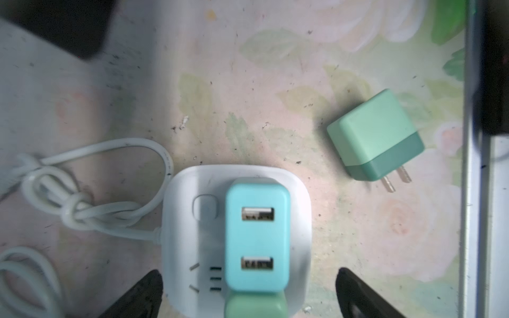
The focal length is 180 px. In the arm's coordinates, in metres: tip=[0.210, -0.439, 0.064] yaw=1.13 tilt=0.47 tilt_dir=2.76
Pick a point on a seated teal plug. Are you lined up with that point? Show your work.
Seated teal plug: pixel (258, 237)
Going straight down, the gripper lands at: (248, 271)
Offset right in the image ~ 0.004 m
Offset up in the image ~ 0.026 m
Image right, in the arm's axes = (cos(yaw), sin(yaw)) = (cos(1.13), sin(1.13)) = (0.427, 0.904)
Image up, in the arm's axes = (-sin(yaw), cos(yaw)) = (-0.904, 0.427)
Move = offset right * image right + offset up * image up = 0.004 * (0.427, 0.904) + 0.026 * (-0.904, 0.427) = (-0.022, 0.015) m
Goal = tip + move = (0.210, -0.439) + (-0.022, 0.015) = (0.188, -0.424) m
Length of the move = sqrt((-0.022)**2 + 0.015**2) = 0.027 m
Lined up (within 0.02 m)? 0.027 >= 0.02, so no
